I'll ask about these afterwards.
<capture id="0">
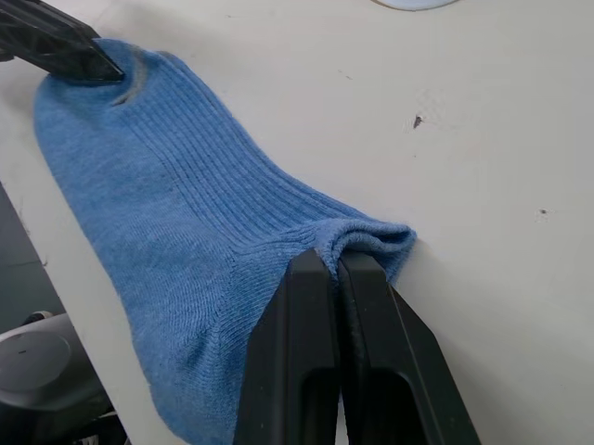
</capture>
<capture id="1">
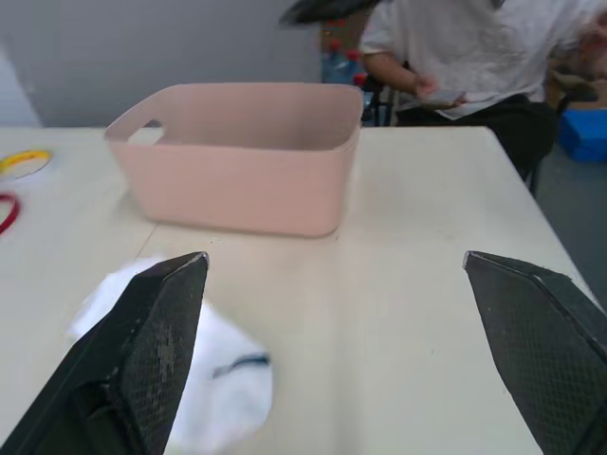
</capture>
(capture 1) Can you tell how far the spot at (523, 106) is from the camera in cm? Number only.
92.0

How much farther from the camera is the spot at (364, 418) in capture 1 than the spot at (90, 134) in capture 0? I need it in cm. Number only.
3.8

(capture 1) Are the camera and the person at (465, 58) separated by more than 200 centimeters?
nope

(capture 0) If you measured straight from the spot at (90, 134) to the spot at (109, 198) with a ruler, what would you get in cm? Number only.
4.7

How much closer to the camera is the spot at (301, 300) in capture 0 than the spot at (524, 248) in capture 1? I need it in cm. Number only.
26.6

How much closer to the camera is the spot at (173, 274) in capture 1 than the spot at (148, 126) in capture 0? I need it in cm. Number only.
10.1

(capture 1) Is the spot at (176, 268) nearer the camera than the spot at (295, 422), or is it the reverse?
spot at (176, 268)

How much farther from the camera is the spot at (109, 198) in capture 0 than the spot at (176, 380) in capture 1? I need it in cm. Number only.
8.5

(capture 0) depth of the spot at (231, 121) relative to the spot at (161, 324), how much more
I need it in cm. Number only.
4.9

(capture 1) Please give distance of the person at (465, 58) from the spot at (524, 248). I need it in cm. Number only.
77.6

